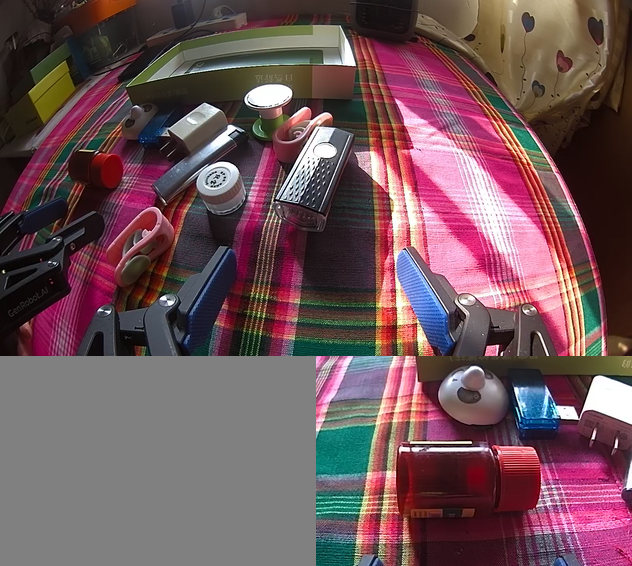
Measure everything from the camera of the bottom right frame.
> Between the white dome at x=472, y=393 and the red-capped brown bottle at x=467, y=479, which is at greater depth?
The white dome.
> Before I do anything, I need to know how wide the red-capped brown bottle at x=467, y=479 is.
About 2.9 cm.
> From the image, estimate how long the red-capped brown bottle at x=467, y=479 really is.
About 5.5 cm.
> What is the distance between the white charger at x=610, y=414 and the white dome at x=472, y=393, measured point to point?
About 7.5 cm.
